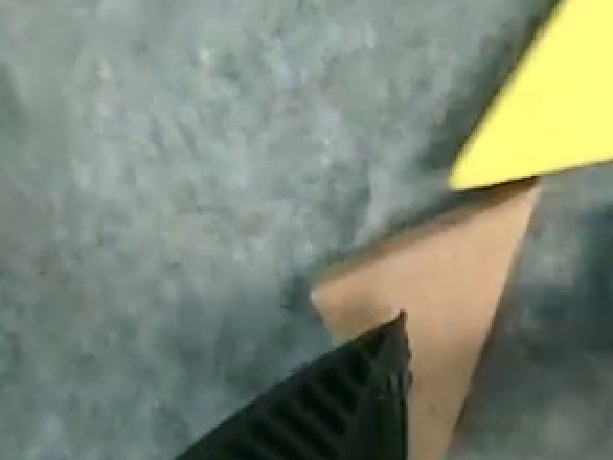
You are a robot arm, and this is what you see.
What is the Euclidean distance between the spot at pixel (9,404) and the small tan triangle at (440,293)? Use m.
Roughly 0.075 m in a straight line.
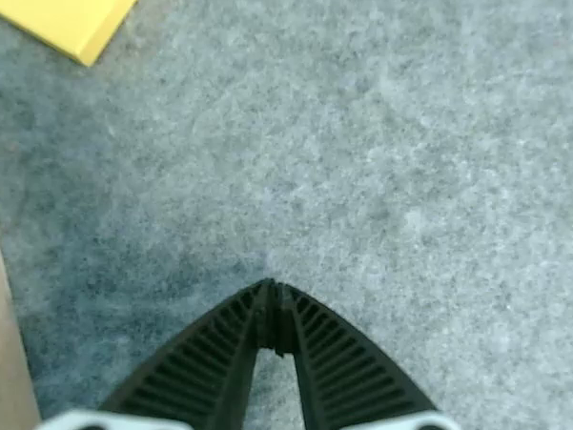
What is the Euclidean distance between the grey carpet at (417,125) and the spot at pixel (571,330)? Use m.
Roughly 0.079 m in a straight line.
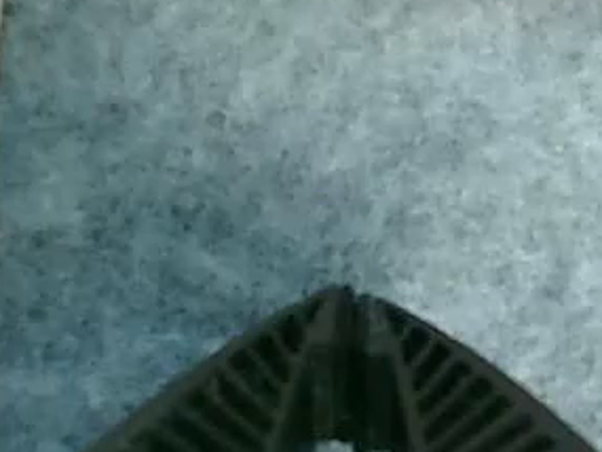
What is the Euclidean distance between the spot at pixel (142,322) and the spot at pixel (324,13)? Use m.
Roughly 0.051 m in a straight line.
